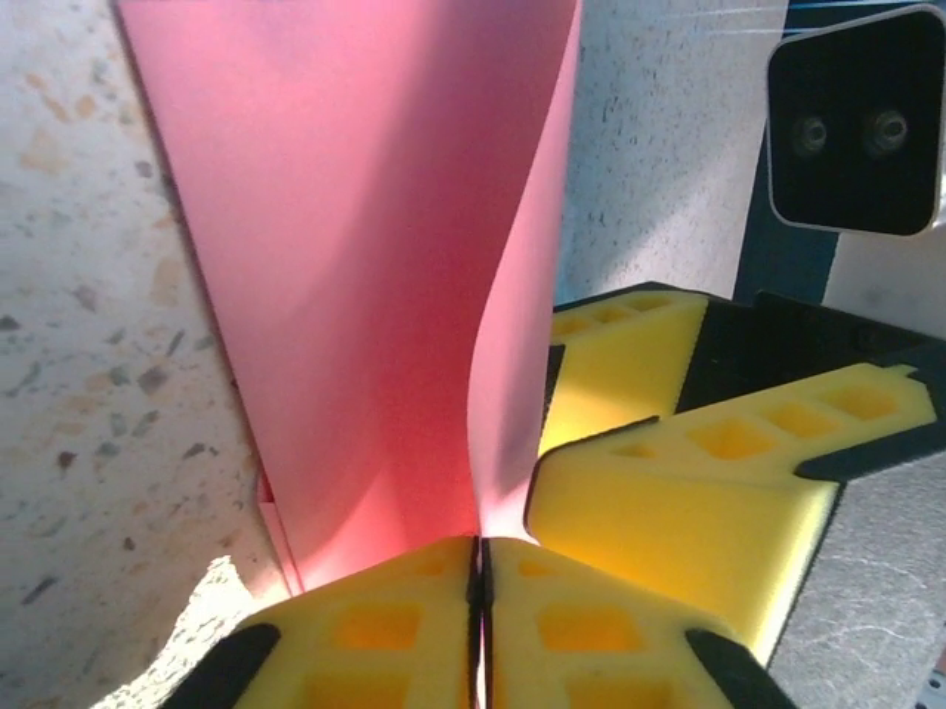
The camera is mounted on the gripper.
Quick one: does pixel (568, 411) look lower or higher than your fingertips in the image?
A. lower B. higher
B.
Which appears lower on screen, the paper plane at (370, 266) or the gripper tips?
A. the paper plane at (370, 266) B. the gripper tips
B.
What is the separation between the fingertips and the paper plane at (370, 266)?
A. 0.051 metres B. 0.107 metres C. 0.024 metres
A.
